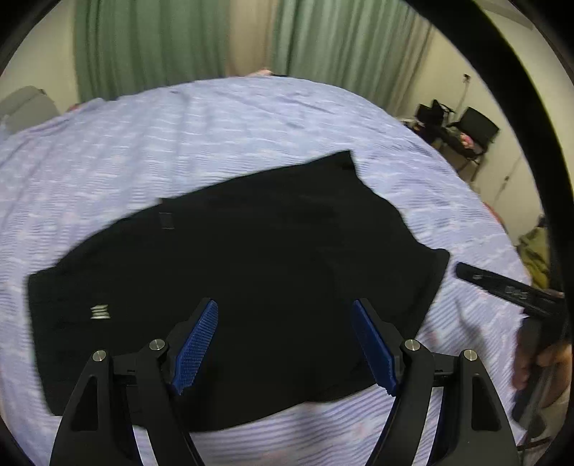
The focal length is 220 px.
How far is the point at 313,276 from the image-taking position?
9.02 inches

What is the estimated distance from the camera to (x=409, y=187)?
0.39 metres

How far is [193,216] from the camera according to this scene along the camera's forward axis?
25.6 cm

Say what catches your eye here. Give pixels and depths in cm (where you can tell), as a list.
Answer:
- small white logo (99, 312): 16.3 cm
- grey headboard (25, 108)
- lilac flowered bed sheet (179, 136): 37.9 cm
- black pants (251, 272): 22.3 cm

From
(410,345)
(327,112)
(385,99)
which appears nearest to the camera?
(410,345)

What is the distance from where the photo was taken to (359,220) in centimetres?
28.8

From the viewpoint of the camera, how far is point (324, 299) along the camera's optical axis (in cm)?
21.7

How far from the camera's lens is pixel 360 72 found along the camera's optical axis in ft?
5.11

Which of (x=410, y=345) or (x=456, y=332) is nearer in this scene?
(x=410, y=345)

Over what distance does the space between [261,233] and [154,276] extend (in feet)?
0.43

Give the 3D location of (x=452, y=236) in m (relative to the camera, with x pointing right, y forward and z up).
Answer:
(0.327, 0.335, 0.016)

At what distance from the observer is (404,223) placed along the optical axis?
0.31 m

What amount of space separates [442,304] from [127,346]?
0.38 m

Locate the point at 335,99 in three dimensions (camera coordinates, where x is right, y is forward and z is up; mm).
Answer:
(222, 778, 620)

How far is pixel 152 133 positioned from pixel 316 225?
426 mm

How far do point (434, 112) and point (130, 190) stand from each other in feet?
7.80

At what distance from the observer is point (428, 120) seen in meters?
1.57
